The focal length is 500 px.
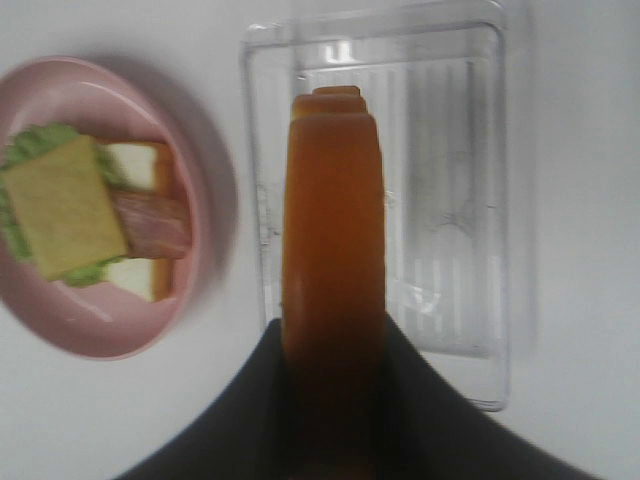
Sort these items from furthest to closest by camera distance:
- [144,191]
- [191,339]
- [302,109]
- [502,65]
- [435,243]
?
[191,339]
[144,191]
[435,243]
[502,65]
[302,109]

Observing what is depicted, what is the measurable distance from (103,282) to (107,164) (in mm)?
97

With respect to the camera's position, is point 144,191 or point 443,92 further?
point 144,191

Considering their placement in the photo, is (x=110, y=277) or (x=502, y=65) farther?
(x=110, y=277)

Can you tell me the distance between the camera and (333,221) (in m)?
0.088

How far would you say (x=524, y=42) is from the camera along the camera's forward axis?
0.888ft

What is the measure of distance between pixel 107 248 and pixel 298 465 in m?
0.282

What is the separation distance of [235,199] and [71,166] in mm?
112

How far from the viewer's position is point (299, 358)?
3.45 inches

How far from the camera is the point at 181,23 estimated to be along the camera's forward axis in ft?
1.088

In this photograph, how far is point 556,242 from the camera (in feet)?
0.917

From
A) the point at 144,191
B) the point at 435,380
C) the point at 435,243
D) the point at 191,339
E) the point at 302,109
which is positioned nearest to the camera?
the point at 435,380

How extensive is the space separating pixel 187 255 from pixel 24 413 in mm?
236

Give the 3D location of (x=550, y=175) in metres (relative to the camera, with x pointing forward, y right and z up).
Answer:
(0.276, 0.126, 0.025)

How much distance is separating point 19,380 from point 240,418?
44.1cm

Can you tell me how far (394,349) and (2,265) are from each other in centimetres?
38.7

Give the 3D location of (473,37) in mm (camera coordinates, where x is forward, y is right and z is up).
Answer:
(278, 85, 101)

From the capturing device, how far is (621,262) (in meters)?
0.271

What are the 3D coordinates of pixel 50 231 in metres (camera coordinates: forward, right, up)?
(0.352, -0.188, -0.007)

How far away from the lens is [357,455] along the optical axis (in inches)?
3.55

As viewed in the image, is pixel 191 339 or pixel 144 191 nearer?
pixel 144 191

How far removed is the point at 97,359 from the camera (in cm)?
35.9

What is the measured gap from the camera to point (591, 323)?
279 millimetres
